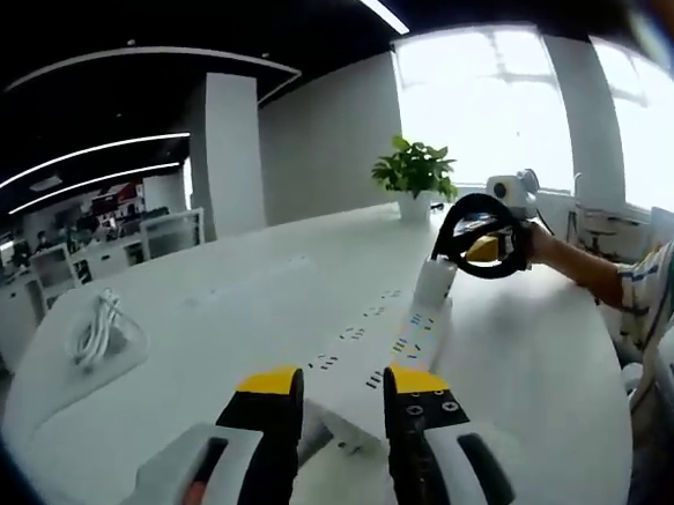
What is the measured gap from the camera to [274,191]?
3657mm

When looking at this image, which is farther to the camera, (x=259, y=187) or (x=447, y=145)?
(x=259, y=187)

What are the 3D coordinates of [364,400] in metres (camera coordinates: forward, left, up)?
(0.133, -0.017, -0.092)

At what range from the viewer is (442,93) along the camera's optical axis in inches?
72.32

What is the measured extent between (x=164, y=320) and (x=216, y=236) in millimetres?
2544

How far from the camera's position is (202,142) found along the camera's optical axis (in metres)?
2.30

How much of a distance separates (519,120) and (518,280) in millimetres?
2092

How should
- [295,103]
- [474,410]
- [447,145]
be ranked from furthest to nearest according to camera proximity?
[295,103] → [447,145] → [474,410]

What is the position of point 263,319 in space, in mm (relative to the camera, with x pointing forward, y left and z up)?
(308, 99, -89)

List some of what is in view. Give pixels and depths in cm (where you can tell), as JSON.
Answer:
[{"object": "potted plant", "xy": [415, 173], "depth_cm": 90.1}, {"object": "white desk", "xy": [234, 301], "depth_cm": 36.9}, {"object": "bundled cable", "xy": [101, 329]}, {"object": "black coiled cord", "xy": [476, 237]}, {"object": "long white power strip", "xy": [401, 335], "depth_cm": 19.8}]

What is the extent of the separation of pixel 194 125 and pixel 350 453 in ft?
10.97

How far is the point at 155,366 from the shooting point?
0.645 ft

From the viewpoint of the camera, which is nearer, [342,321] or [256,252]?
[342,321]

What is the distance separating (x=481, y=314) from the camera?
0.26m

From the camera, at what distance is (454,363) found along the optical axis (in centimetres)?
19.2

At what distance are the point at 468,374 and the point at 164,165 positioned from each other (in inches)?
246.14

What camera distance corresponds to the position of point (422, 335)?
198 mm

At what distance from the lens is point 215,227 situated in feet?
8.34
